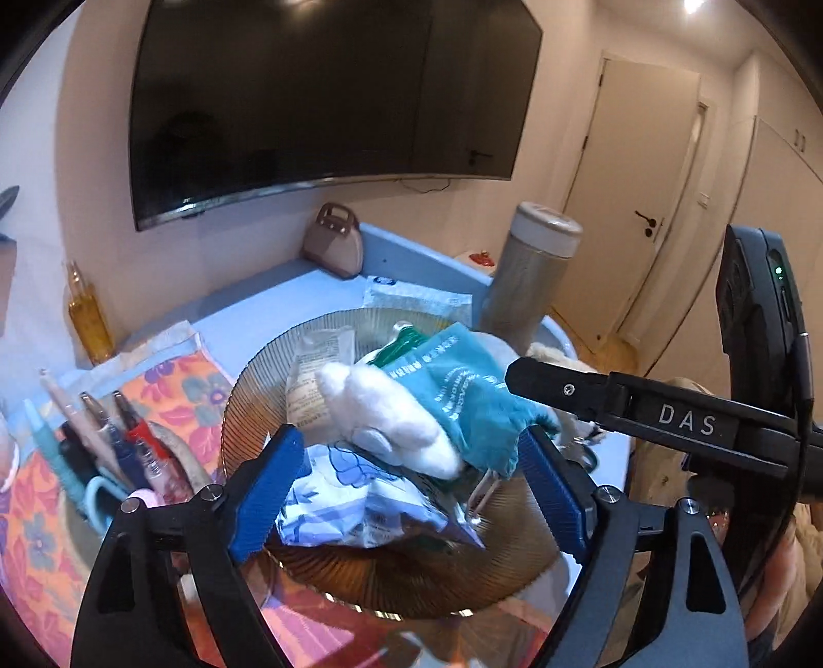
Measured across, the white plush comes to 38 millimeters.
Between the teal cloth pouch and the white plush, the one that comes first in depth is the white plush.
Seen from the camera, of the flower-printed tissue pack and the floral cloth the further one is the floral cloth.
